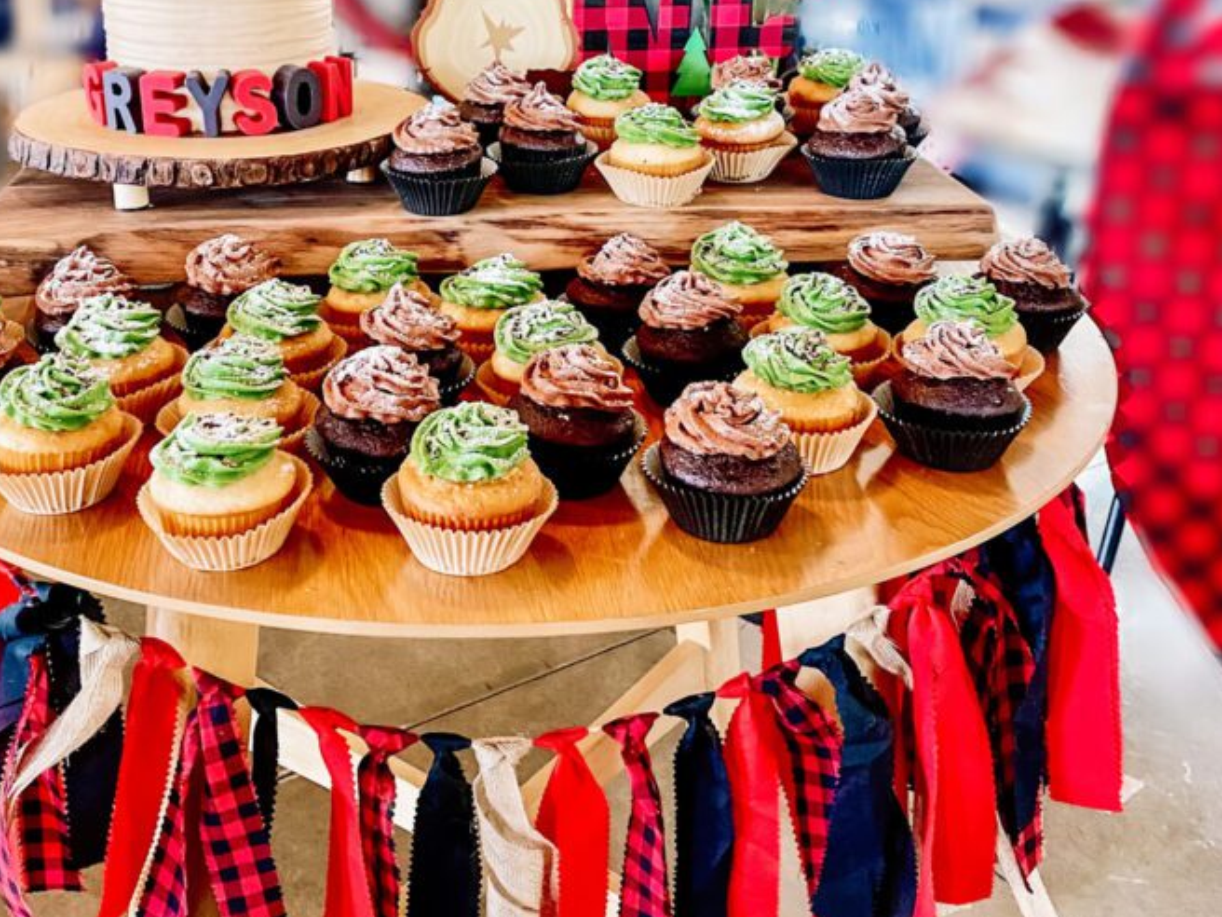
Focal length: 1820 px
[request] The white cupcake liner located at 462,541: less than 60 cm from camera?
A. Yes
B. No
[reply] B. No
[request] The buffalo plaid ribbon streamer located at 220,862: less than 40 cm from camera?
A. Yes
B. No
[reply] B. No
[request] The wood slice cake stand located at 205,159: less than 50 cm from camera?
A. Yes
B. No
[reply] B. No
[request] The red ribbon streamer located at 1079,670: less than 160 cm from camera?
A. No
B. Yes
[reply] B. Yes
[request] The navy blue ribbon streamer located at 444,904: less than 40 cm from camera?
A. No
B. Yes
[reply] A. No
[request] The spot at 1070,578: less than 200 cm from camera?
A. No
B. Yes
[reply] B. Yes
